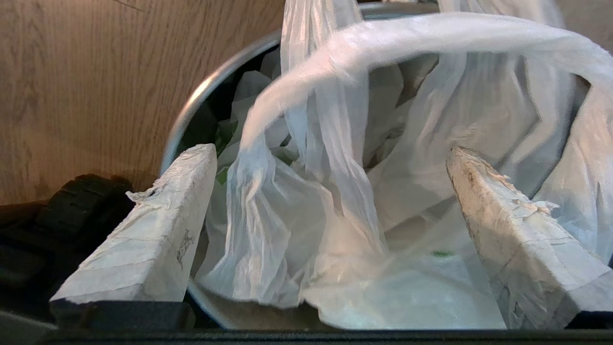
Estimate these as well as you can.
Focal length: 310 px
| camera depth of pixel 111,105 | 461 millimetres. |
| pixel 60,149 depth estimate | 499 millimetres. |
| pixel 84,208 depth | 394 millimetres. |
